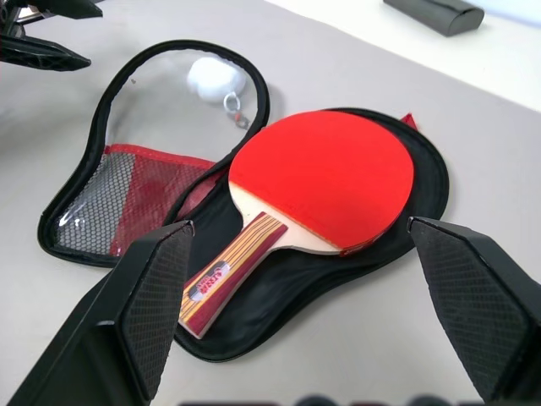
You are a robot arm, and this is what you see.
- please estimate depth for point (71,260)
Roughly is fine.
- Roughly 25 cm.
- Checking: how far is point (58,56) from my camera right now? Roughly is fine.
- Roughly 31 cm.
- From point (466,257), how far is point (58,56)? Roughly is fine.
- Roughly 37 cm.
